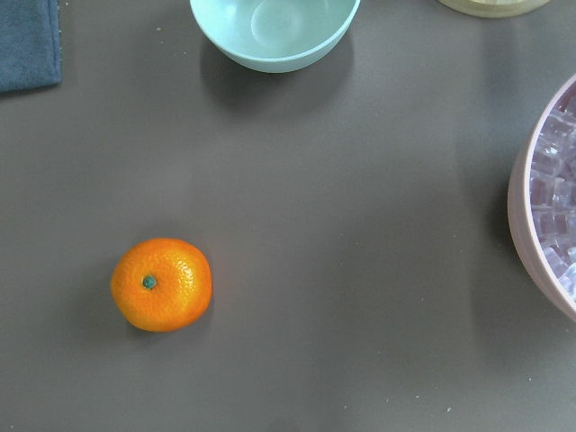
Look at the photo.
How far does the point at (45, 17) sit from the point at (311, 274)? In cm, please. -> About 33.6 cm apart.
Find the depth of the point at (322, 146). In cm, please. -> Depth: 35.4 cm.
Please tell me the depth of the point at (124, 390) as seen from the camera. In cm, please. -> Looks like 33.7 cm.
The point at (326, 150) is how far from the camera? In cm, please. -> It's about 35.3 cm away.
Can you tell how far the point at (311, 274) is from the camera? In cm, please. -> Around 33.9 cm.
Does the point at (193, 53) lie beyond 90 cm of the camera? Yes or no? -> no
